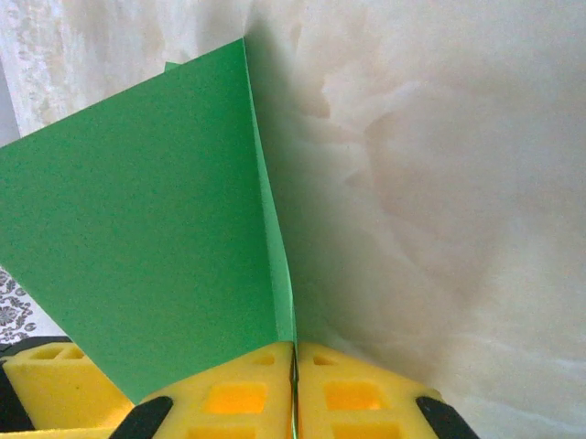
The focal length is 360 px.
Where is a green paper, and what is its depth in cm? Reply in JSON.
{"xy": [139, 224], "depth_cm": 9.5}
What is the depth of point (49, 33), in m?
0.271
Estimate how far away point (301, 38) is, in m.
0.091
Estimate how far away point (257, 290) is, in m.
0.112
